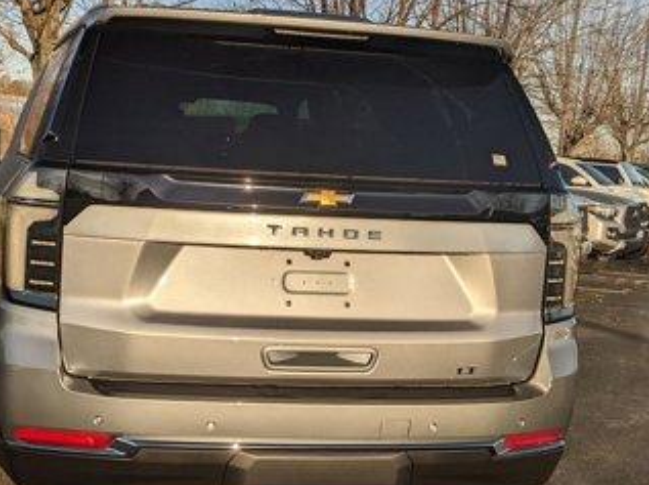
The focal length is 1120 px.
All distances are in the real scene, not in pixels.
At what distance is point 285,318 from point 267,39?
0.98 metres

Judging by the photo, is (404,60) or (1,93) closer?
(404,60)

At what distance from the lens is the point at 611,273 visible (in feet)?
56.3

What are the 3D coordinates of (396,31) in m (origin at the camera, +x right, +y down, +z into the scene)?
(0.24, -0.70, 3.82)

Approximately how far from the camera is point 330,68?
12.6ft

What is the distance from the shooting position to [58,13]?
1109cm

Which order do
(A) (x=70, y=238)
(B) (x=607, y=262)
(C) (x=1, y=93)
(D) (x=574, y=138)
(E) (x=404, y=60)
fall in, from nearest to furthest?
(A) (x=70, y=238), (E) (x=404, y=60), (B) (x=607, y=262), (D) (x=574, y=138), (C) (x=1, y=93)

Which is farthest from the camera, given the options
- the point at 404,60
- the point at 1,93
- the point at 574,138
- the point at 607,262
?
the point at 1,93

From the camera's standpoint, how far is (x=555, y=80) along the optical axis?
84.6ft

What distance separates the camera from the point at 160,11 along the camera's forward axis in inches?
143

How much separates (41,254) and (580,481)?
3289mm

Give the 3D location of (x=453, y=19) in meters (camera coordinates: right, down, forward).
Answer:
(1.73, -3.03, 15.59)

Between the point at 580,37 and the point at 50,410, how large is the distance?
2382 centimetres

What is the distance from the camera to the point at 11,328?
127 inches

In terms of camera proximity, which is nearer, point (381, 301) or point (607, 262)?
point (381, 301)

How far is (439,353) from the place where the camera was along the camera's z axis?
11.4 ft

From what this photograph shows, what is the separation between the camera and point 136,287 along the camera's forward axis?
3.22m

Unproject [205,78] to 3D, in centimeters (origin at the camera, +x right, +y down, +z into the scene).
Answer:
(-39, -54, 370)

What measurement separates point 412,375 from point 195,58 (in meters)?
1.25

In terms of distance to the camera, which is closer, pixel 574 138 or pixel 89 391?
pixel 89 391

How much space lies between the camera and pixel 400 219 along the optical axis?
3.42 m

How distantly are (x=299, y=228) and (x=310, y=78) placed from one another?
2.41ft

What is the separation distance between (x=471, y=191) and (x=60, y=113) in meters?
1.31
